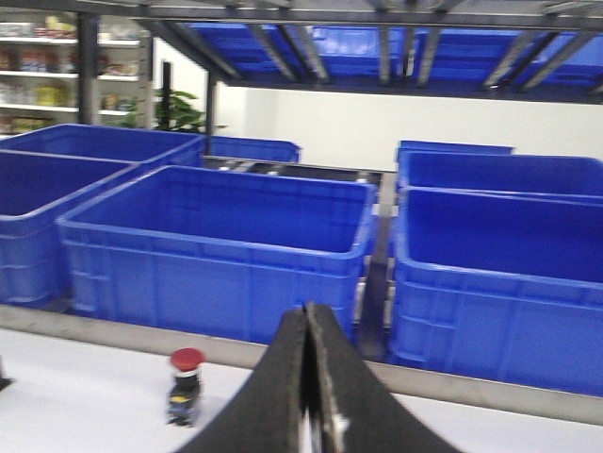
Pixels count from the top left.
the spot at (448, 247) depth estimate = 85 cm
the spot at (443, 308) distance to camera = 56 cm
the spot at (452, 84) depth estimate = 226 cm
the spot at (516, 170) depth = 108 cm
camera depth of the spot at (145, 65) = 177 cm
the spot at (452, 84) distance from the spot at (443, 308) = 194 cm
